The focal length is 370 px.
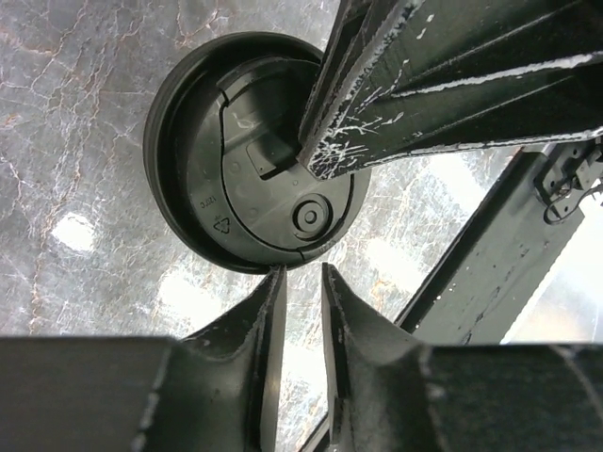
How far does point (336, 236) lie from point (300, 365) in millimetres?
175

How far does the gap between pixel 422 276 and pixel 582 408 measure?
0.979 ft

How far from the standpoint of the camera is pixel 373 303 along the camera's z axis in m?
0.300

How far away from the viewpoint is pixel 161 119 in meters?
0.114

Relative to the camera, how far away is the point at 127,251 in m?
0.211

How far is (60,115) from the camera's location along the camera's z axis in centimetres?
18.2

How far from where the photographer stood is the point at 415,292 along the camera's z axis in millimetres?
317

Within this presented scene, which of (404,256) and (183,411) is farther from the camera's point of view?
(404,256)

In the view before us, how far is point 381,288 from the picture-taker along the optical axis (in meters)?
0.300

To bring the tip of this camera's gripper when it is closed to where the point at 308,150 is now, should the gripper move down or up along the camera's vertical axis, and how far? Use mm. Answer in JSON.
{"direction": "up", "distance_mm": 41}

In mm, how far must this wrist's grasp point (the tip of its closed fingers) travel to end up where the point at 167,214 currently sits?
57

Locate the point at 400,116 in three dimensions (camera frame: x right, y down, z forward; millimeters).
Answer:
(24, -28, 94)

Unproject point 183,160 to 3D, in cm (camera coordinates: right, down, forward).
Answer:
(-3.8, -2.0, 11.3)

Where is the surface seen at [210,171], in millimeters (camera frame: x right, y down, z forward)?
(-29, -17, 112)

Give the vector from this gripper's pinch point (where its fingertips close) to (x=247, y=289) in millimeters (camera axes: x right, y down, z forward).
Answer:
(-39, 23, 99)

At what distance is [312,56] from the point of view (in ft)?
0.426

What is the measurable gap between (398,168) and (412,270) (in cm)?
8.9

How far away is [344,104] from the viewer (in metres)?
0.088

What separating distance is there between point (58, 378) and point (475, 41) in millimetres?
89

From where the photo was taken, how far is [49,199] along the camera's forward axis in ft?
0.618

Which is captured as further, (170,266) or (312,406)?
(312,406)

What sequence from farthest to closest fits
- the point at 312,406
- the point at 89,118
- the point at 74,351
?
the point at 312,406 → the point at 89,118 → the point at 74,351

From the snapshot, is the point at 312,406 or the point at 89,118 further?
the point at 312,406

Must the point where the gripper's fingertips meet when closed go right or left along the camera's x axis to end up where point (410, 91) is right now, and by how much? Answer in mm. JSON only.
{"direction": "right", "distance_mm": 26}

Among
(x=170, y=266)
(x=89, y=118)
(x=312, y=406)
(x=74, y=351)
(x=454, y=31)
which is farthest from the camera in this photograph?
(x=312, y=406)

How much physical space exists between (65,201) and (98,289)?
53 millimetres
